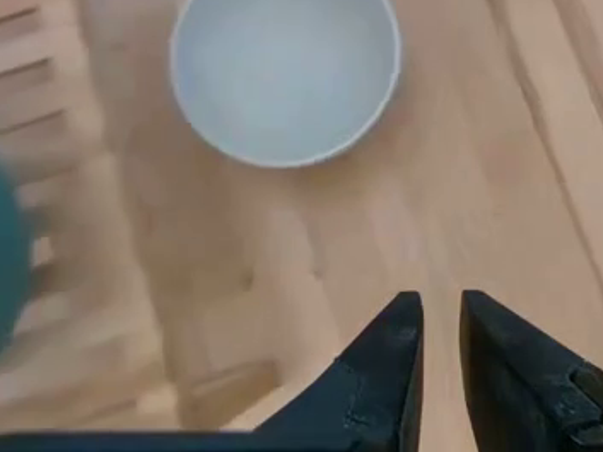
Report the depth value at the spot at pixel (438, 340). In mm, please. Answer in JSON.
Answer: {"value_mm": 388}
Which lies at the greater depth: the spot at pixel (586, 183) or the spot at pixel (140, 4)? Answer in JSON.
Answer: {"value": "spot at pixel (140, 4)"}
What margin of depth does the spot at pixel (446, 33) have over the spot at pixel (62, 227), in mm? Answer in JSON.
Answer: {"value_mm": 143}
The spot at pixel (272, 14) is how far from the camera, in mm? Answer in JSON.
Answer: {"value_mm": 404}
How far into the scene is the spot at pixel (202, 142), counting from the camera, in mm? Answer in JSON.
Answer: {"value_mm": 443}
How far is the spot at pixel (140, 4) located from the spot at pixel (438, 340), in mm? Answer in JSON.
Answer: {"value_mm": 352}
